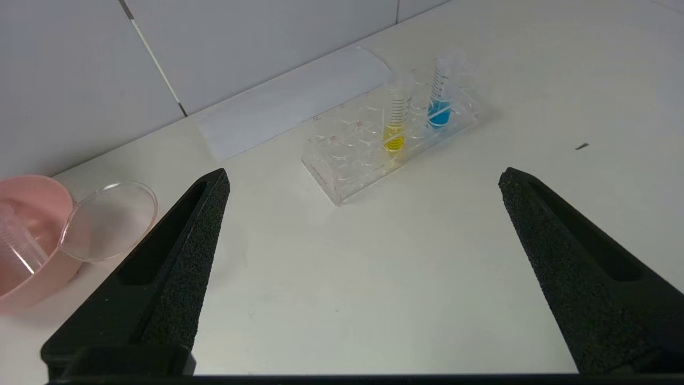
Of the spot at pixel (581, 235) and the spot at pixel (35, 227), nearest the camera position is the spot at pixel (581, 235).
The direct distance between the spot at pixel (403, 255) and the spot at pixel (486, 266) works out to 8.9 centimeters.
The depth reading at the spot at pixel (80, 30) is 37.2 centimeters.
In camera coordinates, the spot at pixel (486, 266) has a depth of 37.3 centimeters.
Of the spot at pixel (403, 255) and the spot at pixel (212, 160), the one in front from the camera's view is the spot at pixel (403, 255).
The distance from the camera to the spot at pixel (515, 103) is 50.2 centimeters.
